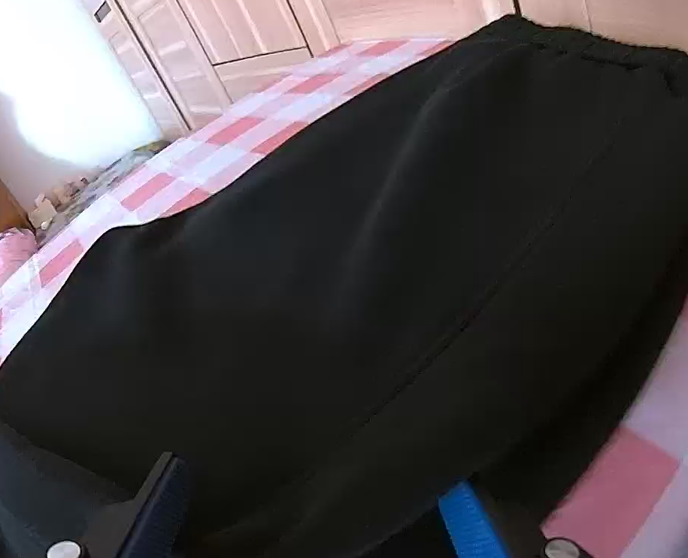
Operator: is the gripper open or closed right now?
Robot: it's open, with its two fingers spread apart.
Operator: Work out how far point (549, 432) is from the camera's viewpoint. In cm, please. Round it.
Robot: 13
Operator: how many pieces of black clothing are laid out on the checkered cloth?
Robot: there's just one.
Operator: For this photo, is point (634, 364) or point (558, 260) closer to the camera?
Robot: point (634, 364)
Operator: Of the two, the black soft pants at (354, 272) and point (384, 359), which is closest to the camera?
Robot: point (384, 359)
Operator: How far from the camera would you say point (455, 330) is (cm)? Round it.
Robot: 15
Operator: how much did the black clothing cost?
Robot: can't tell from a photo
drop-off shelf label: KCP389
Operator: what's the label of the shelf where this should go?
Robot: it should go to the shelf labelled KCP389.
